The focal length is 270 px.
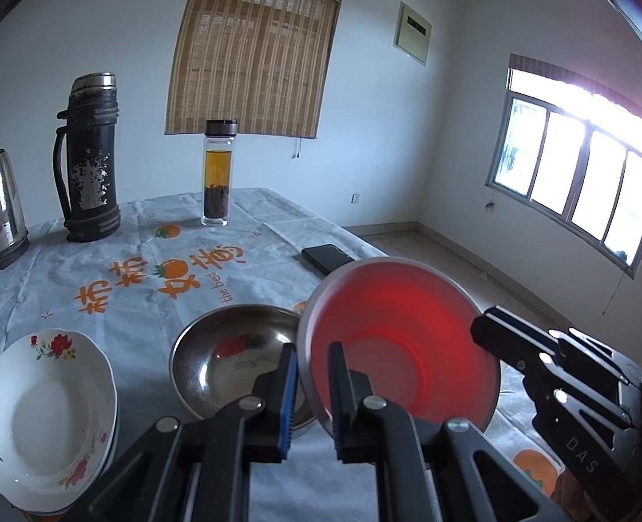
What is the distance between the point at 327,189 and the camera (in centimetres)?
238.7

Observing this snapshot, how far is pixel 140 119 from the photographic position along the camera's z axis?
1.246 meters

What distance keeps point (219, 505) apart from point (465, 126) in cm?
362.6

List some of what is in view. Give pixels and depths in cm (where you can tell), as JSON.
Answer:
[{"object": "black thermos", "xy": [89, 156]}, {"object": "red bowl", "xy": [410, 343], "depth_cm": 16.9}, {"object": "steel bowl", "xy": [233, 365], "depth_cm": 20.4}, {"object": "tea bottle", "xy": [218, 174], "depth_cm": 49.2}]

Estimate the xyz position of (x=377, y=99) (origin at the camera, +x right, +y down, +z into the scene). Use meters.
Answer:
(0.541, -1.542, 2.214)

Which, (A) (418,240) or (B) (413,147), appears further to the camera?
(A) (418,240)

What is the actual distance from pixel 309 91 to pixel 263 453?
224.6 cm

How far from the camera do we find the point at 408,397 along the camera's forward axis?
15.2 cm

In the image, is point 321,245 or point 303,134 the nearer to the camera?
point 321,245

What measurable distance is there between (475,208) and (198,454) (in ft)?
11.239

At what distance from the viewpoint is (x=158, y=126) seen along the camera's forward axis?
134.8 cm

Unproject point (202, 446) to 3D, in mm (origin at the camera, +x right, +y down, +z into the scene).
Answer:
(-34, 52, 59)

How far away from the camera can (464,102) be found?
2592mm

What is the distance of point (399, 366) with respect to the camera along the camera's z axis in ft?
0.535

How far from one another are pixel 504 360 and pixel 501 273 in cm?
321.8

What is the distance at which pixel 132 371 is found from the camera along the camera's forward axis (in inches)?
7.84

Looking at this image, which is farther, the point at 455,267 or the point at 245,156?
the point at 455,267

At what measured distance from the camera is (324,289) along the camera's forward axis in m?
0.136
